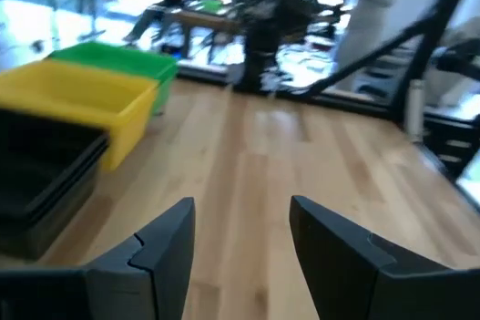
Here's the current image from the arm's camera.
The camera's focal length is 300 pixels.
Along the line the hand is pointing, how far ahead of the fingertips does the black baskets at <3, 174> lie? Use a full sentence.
The approach-axis offset between the TCP and the black baskets at <3, 174> is 16.3 cm.
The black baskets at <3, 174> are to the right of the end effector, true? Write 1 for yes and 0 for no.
0
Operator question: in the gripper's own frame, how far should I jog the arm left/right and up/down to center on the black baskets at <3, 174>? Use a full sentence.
To center the black baskets at <3, 174> on the tool axis, the gripper moves 21.5 cm left and 5.5 cm down.
